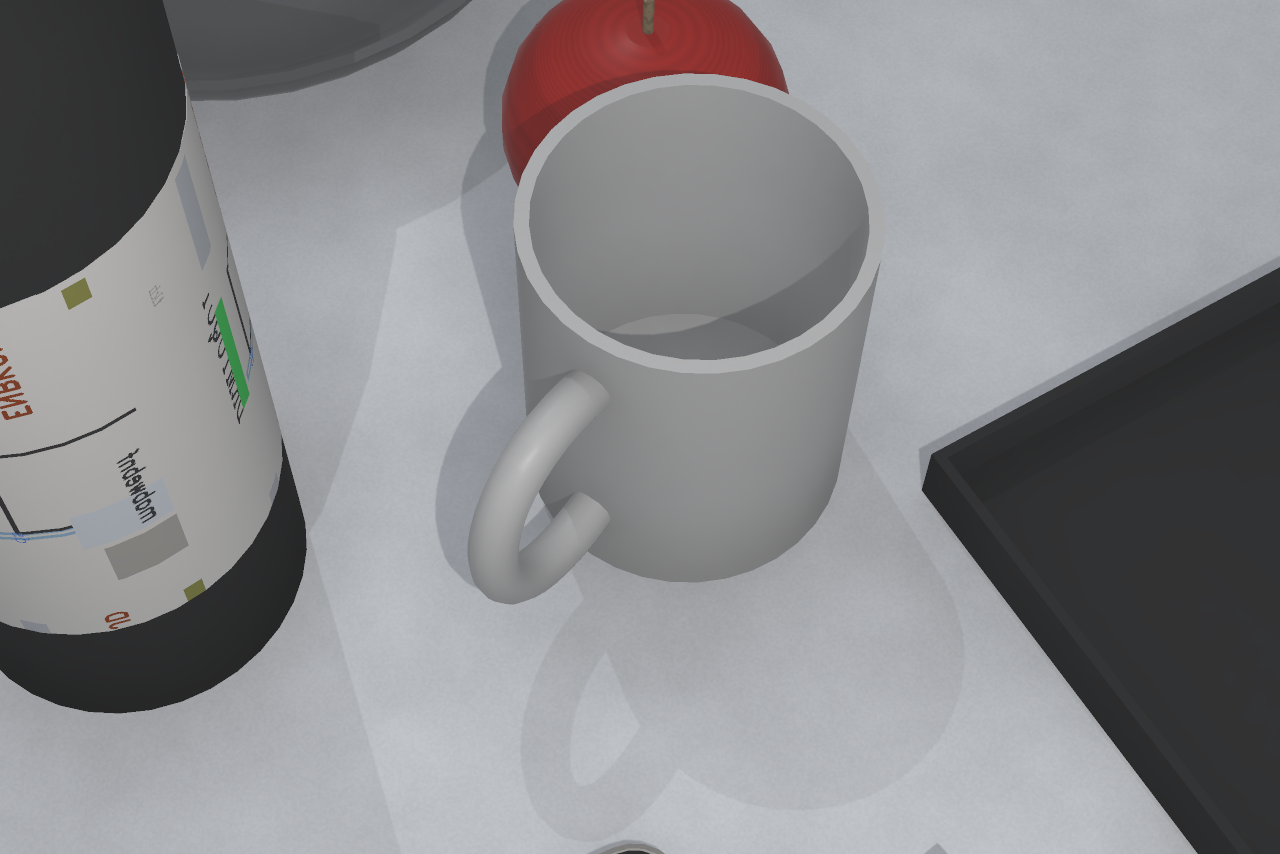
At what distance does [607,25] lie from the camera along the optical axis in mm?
450

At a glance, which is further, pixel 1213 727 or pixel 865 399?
pixel 865 399

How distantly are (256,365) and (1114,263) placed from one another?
8.64 inches

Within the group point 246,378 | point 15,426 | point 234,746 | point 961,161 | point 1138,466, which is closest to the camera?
point 15,426

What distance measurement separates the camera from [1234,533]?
0.454m

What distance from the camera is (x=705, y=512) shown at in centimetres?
42.1

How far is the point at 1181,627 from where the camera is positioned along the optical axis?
44.2 cm

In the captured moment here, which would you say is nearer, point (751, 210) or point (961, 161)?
point (751, 210)

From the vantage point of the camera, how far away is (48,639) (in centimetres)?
40.0

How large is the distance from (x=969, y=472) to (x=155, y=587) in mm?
184

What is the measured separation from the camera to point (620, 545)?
0.440 m

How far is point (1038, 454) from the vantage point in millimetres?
463

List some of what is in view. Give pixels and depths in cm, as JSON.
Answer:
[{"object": "mug", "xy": [689, 273], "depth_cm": 46.6}]

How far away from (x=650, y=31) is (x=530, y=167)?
6.6 centimetres

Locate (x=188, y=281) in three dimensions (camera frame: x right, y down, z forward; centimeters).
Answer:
(-7.5, -2.4, 33.6)

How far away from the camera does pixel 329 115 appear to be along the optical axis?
515 mm

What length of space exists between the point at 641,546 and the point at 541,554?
27 millimetres

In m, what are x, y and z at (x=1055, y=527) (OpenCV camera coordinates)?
(0.093, 0.023, 0.454)
